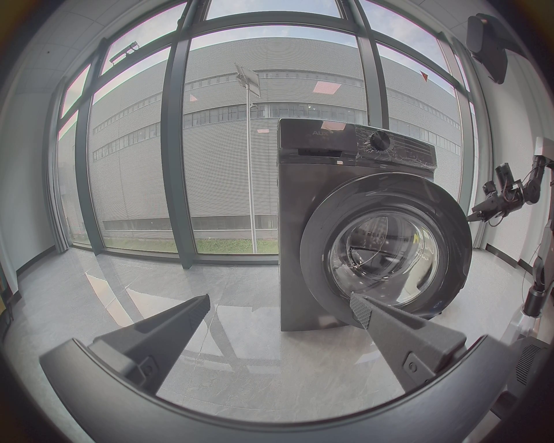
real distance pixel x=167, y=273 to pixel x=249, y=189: 92.3 cm
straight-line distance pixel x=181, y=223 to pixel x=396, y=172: 124.7 cm
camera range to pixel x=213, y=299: 79.4 cm
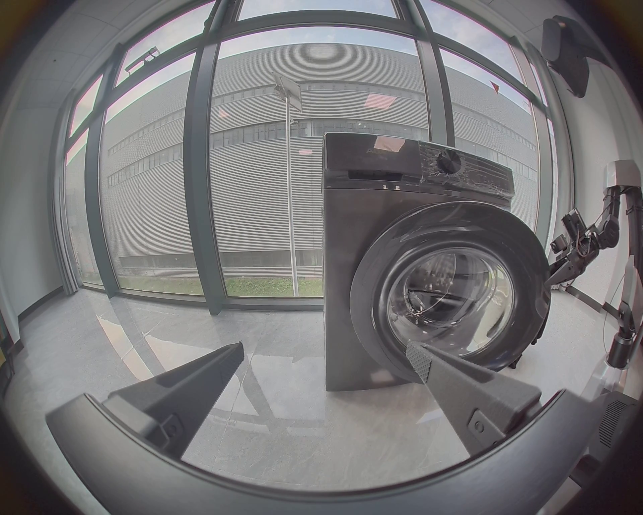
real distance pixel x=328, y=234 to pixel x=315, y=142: 77.0 cm
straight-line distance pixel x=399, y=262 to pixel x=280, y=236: 80.1 cm
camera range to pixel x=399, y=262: 37.4 cm
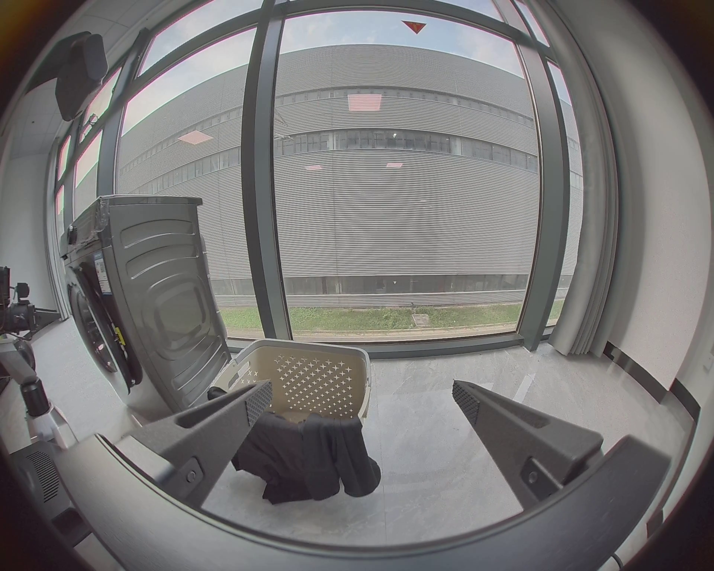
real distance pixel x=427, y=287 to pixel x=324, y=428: 80.3 cm
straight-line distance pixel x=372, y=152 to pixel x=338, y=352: 79.9 cm
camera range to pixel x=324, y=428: 29.3 cm
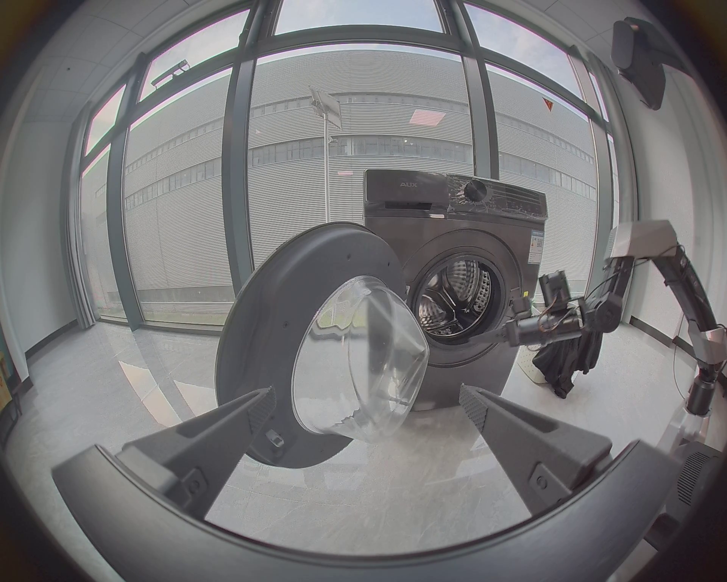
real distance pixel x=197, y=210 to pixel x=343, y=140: 103.9 cm
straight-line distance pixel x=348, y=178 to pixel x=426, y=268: 79.2 cm
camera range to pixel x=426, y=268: 51.1 cm
